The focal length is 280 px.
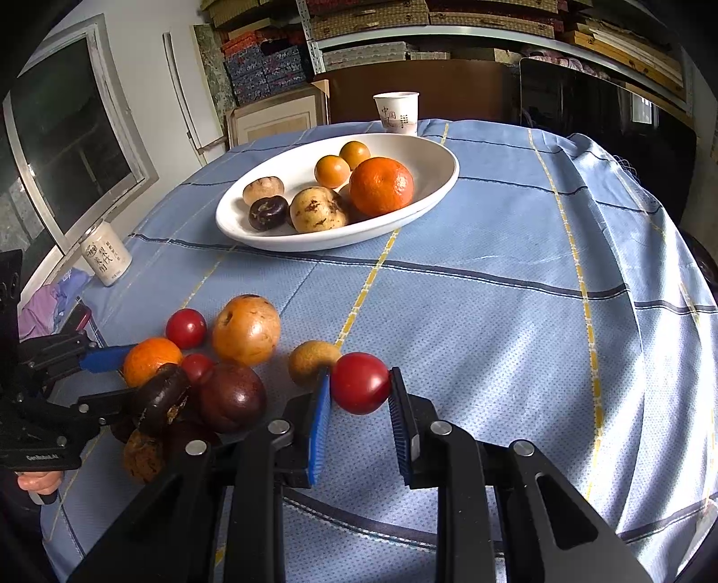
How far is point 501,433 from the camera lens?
11.3cm

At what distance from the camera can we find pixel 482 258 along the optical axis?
0.628ft

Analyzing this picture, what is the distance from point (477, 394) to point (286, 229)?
0.681 feet

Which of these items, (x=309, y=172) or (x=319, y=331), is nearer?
(x=319, y=331)

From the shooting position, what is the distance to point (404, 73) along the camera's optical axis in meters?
0.870

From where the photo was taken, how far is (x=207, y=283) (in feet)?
0.753

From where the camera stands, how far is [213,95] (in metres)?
1.076

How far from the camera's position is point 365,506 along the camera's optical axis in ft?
0.338

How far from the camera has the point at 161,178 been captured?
1031mm

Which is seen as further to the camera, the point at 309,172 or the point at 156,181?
the point at 156,181

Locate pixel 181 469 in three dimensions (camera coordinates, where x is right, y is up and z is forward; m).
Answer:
(-0.050, -0.046, 0.055)

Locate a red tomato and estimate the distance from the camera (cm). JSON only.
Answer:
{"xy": [361, 382], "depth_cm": 11.0}

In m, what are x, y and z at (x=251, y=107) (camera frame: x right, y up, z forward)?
(-0.599, 1.089, 1.143)

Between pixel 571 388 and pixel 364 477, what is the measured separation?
120mm

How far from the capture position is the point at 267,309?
154 mm

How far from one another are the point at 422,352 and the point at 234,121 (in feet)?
5.473

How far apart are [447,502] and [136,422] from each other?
136mm

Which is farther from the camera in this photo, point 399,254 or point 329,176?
point 329,176
